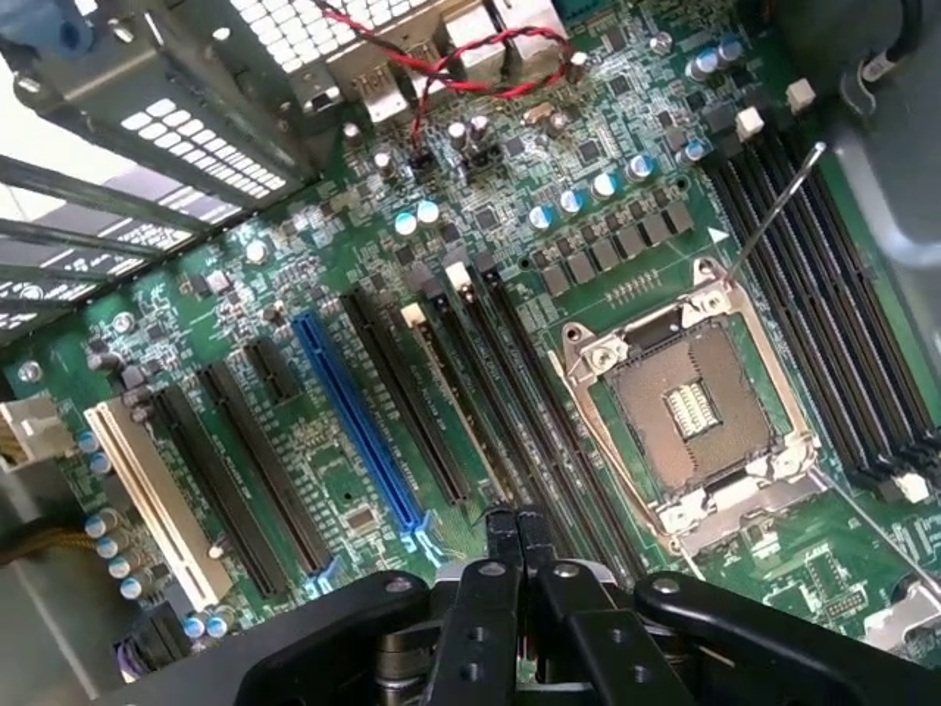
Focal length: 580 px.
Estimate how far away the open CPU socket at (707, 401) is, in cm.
22.5
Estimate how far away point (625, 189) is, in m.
0.217
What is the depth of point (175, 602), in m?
0.226
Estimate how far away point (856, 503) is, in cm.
22.6
